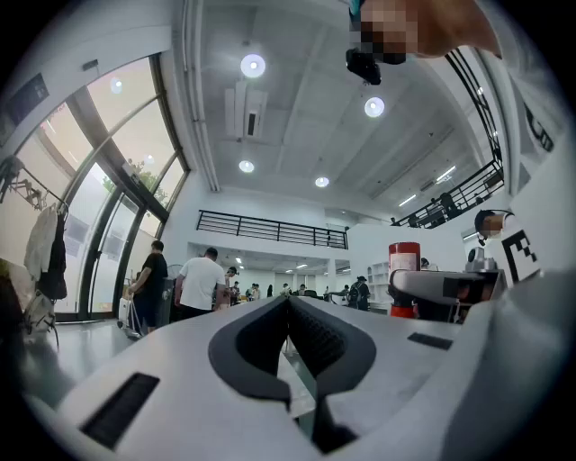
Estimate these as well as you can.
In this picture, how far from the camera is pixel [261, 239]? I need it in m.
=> Somewhere near 4.98 m.
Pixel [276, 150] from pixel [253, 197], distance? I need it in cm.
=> 220 cm
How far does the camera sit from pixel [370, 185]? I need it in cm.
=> Its depth is about 663 cm.
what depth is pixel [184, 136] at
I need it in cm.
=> 279 cm or so.
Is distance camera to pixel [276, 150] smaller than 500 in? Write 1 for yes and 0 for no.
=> 1
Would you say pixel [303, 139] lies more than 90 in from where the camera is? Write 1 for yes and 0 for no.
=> 1
